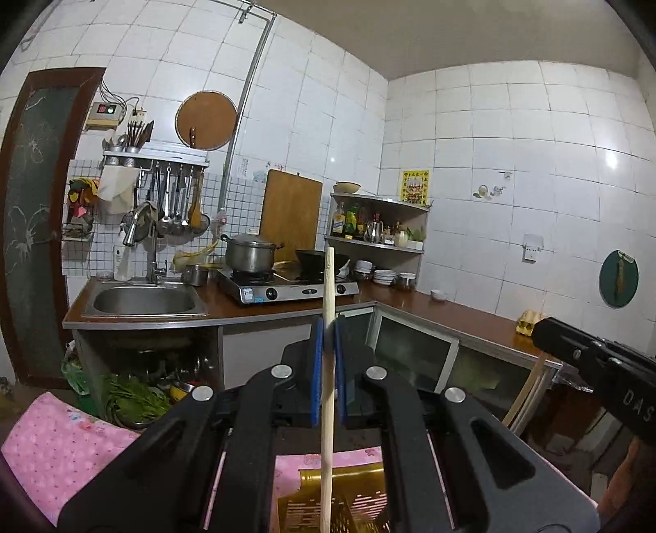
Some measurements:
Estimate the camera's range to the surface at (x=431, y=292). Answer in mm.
1691 mm
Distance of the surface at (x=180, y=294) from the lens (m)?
1.012 m
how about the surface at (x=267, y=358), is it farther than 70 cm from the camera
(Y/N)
Y
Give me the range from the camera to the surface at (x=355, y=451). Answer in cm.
37.3 cm
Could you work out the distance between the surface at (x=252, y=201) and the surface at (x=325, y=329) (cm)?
147.2 cm
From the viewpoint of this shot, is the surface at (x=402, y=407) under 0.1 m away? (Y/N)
Y
